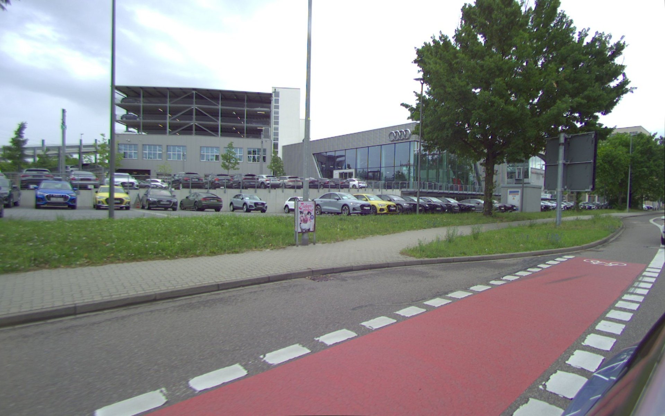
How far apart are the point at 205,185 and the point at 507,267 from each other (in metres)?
26.2

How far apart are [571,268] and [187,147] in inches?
2975

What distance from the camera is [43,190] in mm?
18647

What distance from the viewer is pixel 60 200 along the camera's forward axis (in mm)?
18898

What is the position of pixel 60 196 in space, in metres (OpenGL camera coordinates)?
(-14.79, 0.41, -19.00)

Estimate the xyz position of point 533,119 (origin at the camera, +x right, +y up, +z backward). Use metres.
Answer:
(10.75, 4.26, -17.94)

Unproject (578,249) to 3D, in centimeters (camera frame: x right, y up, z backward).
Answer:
(819, -142, -1123)

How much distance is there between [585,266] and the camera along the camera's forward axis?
26.8 feet

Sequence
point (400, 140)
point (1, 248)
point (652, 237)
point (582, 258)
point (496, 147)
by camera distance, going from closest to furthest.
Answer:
point (1, 248), point (582, 258), point (652, 237), point (496, 147), point (400, 140)

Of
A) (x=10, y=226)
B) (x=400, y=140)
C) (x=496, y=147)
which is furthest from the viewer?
(x=400, y=140)

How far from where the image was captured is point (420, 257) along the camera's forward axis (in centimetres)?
885

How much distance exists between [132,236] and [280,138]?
224ft

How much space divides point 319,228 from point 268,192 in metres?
21.7

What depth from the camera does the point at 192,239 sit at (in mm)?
8773

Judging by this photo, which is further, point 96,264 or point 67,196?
point 67,196

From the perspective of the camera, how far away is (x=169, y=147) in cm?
7292

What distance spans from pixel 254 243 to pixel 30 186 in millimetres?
21320

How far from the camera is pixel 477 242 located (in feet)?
36.1

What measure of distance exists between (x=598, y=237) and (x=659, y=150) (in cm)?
4644

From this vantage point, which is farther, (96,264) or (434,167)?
(434,167)

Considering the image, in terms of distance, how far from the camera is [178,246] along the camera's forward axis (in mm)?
8157

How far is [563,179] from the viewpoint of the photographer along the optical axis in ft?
56.5

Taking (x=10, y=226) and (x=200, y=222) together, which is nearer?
(x=10, y=226)
